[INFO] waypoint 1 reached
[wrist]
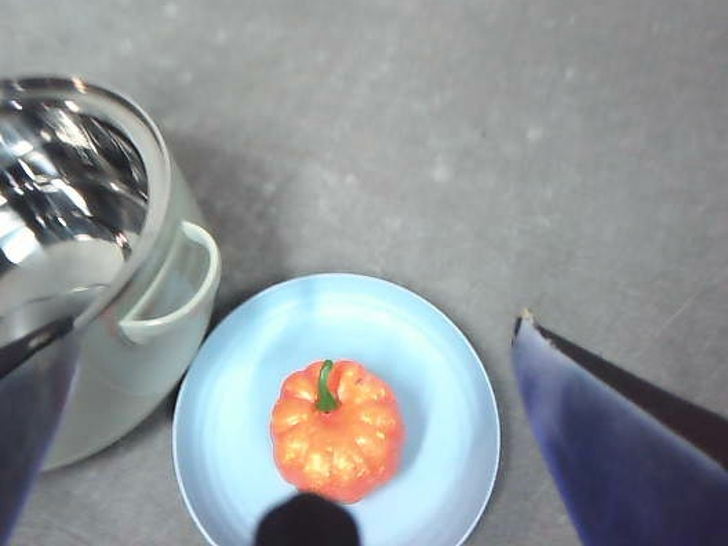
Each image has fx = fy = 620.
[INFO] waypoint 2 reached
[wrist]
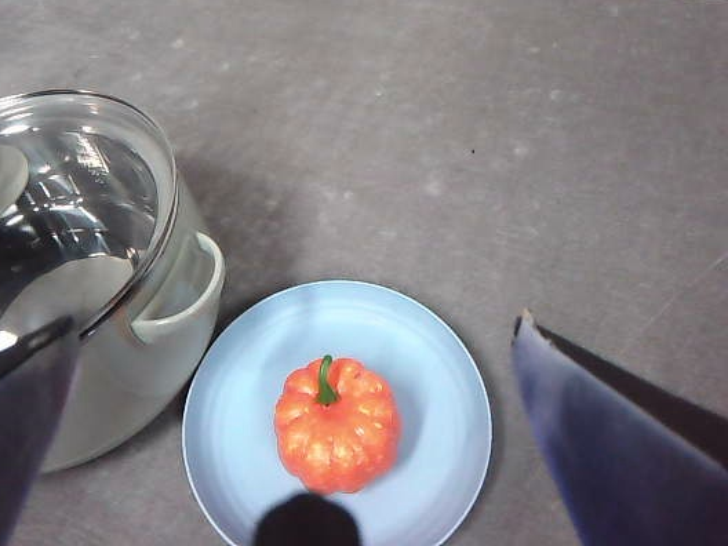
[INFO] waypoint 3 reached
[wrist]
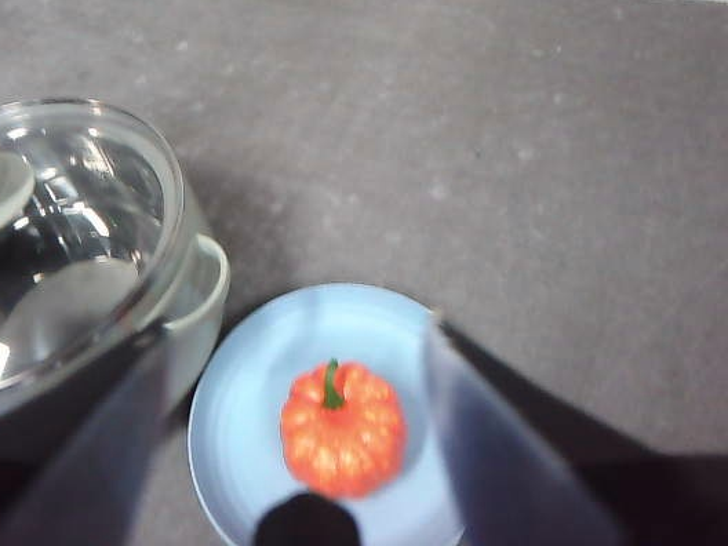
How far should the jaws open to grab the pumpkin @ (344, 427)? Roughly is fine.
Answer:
About 7 cm.
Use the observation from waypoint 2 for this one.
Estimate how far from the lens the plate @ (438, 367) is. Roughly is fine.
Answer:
43 cm or so.
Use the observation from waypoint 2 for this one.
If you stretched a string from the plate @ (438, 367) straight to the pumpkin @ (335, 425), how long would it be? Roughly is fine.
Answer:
It comes to 10 cm.
